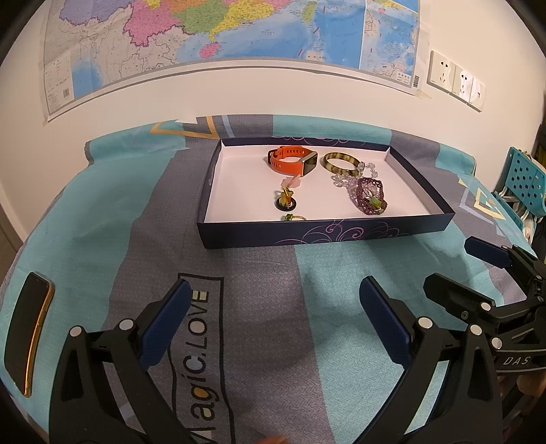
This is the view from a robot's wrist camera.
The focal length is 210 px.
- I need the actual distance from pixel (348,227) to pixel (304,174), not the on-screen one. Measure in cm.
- About 11.4 cm apart.
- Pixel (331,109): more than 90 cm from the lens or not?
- no
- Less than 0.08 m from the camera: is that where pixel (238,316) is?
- no
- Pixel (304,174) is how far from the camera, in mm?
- Roughly 270 mm.
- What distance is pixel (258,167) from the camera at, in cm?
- Estimated at 28.6 cm.
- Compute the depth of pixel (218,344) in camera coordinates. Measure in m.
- Its depth is about 0.123 m.
